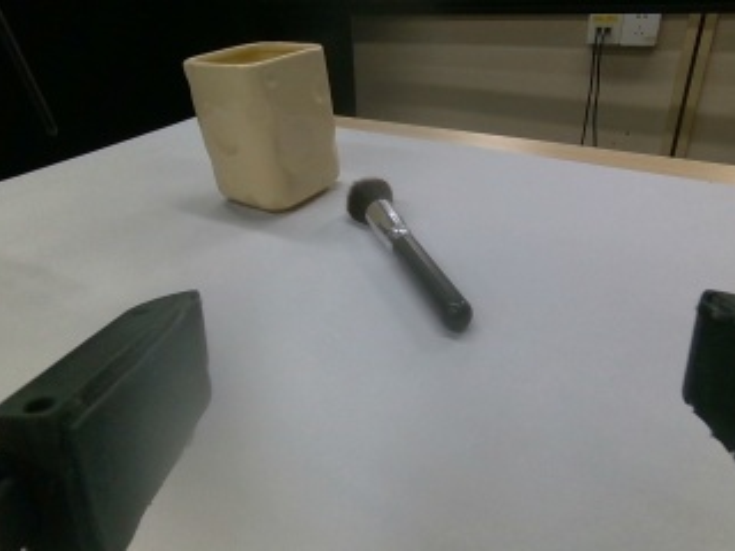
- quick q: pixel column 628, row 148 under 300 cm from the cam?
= yep
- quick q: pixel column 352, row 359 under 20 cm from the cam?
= nope
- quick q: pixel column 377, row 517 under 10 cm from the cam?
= nope
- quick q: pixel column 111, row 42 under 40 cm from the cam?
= nope
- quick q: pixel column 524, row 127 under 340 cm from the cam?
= yep
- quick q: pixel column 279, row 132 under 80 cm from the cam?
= yep
